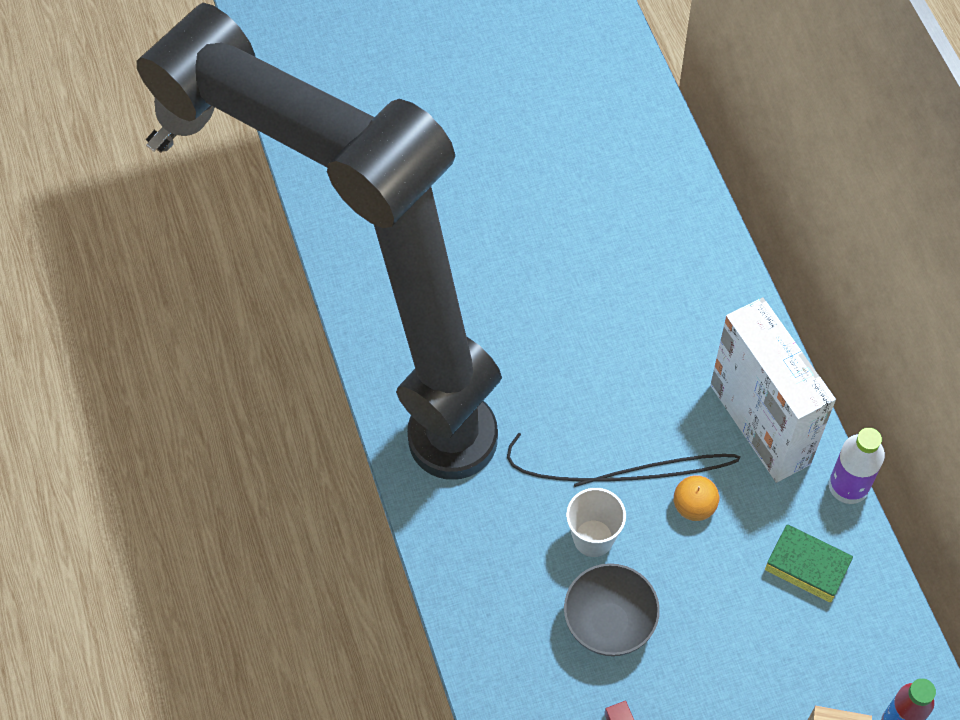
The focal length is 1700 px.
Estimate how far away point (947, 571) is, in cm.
292.9
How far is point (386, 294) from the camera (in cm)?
245.6
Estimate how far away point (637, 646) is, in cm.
215.3
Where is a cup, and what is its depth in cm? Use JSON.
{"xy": [595, 520], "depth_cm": 228.4}
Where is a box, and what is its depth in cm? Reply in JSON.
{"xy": [771, 389], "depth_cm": 216.9}
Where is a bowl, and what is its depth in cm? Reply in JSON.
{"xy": [611, 609], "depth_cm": 222.6}
